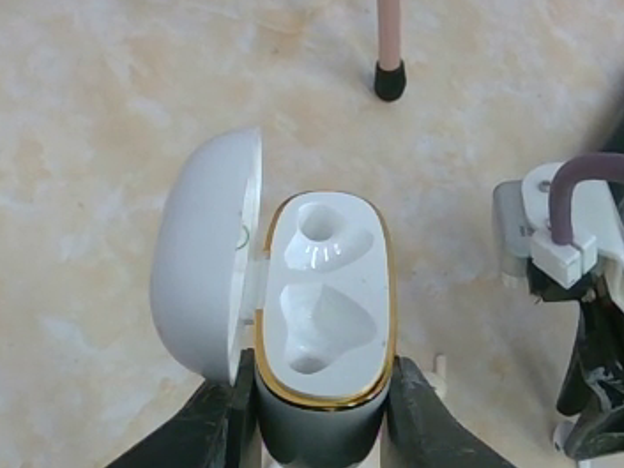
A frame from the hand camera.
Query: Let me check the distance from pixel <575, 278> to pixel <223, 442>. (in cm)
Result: Roughly 21.6 centimetres.
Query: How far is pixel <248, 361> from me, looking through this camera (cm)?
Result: Its depth is about 13.1 centimetres.
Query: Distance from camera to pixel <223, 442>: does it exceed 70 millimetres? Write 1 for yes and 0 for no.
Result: 1
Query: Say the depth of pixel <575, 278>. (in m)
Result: 0.282 metres.
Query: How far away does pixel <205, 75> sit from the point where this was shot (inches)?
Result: Estimated at 17.7 inches.
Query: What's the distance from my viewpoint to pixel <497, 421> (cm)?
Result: Estimated at 41.9 centimetres.
